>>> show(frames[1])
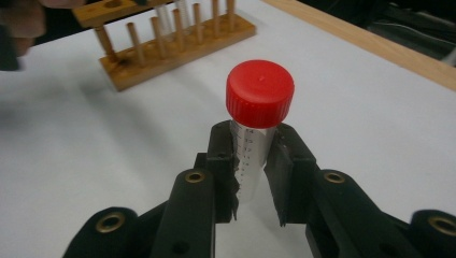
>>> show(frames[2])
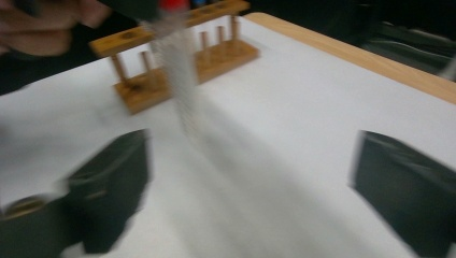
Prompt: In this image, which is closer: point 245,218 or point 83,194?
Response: I'd say point 83,194.

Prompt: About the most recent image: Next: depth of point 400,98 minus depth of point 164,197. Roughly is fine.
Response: The gap is 9cm.

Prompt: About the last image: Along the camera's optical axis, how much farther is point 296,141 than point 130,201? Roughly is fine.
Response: Point 296,141 is farther by 20cm.

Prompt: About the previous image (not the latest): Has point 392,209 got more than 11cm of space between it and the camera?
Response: yes

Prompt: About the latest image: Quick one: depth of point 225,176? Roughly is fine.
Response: The camera is 25cm from point 225,176.

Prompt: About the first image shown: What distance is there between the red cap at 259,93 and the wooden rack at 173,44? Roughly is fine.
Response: ~32cm

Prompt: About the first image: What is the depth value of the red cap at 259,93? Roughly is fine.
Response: Roughly 6cm.

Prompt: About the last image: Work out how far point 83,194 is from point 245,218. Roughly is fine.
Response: 18cm

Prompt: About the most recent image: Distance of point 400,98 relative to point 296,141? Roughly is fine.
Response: They're about 18cm apart.

